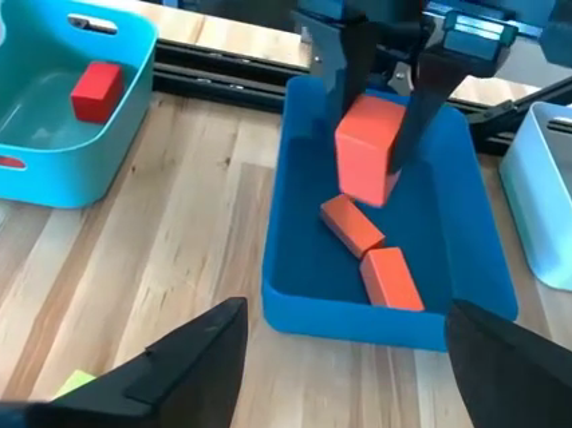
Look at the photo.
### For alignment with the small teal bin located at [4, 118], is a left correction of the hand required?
yes

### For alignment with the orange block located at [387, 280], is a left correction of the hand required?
no

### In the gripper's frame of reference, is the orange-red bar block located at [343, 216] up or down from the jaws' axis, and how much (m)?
down by 0.054 m

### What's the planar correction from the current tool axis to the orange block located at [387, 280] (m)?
right by 0.047 m, then down by 0.088 m

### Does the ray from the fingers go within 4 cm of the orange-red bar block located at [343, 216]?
no

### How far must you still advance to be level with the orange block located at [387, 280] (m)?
roughly 0.217 m

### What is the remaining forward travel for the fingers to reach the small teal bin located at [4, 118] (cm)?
roughly 31.8 cm

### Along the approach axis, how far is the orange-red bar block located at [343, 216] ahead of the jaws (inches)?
roughly 11.1 in

